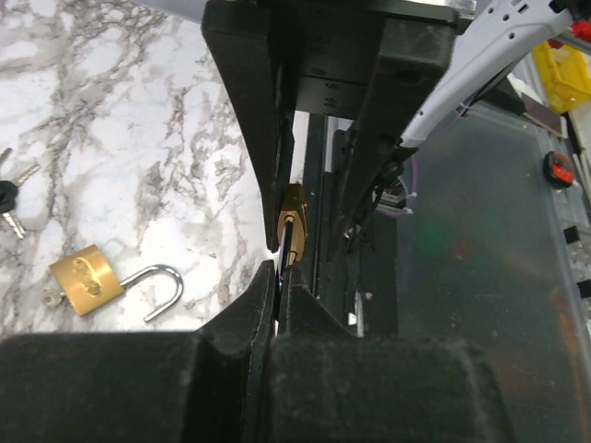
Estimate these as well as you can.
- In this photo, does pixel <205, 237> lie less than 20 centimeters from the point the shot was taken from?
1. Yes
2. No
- 2. No
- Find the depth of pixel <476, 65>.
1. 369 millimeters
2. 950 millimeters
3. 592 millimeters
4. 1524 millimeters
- 1. 369 millimeters
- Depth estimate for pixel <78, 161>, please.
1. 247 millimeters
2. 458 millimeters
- 2. 458 millimeters
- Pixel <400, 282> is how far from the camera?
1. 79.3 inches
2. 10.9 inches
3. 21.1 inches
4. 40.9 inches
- 3. 21.1 inches
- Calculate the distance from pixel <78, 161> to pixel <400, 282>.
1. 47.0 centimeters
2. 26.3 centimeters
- 1. 47.0 centimeters
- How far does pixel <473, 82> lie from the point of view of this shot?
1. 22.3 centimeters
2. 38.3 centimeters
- 2. 38.3 centimeters
